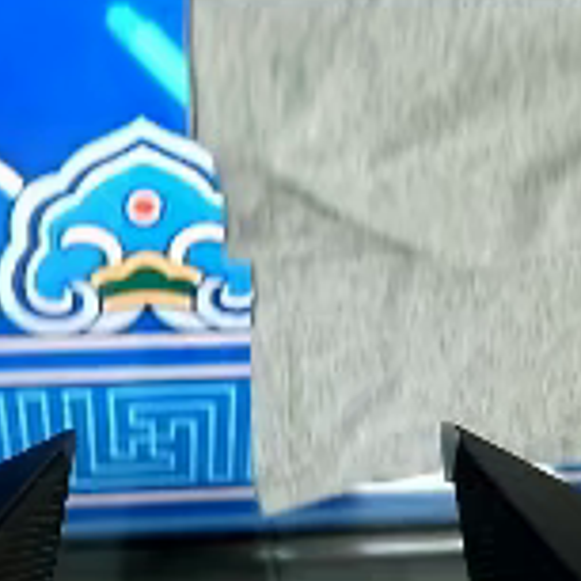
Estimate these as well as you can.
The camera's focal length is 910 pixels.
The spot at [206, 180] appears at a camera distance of 290 millimeters.
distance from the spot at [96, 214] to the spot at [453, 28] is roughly 123 millimeters
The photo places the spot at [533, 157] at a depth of 295 millimeters.
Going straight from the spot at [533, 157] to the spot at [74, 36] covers 146 millimeters.
